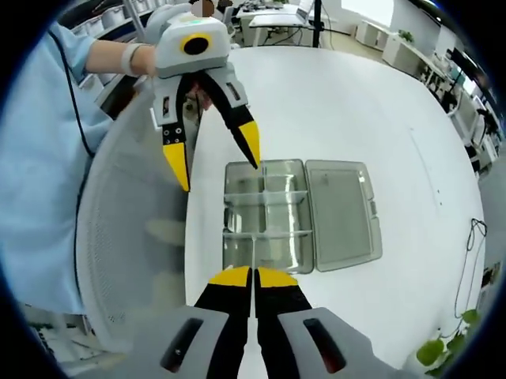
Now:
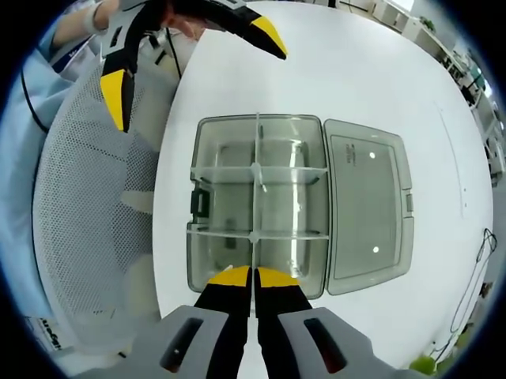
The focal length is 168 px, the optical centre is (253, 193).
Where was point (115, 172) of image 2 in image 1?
[151, 197]
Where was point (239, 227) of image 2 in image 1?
[254, 232]
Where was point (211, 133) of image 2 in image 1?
[234, 172]
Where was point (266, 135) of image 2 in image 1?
[268, 173]
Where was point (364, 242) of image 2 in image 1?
[342, 236]
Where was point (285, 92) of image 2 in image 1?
[280, 140]
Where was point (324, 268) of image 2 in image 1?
[313, 252]
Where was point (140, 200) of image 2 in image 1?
[170, 221]
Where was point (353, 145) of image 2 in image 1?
[326, 174]
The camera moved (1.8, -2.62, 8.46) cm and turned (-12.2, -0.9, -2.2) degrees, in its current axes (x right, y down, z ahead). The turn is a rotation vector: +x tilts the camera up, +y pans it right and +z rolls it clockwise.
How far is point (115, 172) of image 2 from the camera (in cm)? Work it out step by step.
Match in image 1: (151, 197)
Lens distortion: too large to triangulate
Depth by eye ≈ 18.4 cm
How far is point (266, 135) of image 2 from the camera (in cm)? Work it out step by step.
Match in image 1: (268, 173)
Lens distortion: small
With the camera's turn undone = (268, 173) rotated by (12.2, 0.9, 2.2) degrees = (273, 136)
Parallax in x = 273 - 266 = 7 px, too small to triangulate
Depth by eye ≈ 17.3 cm
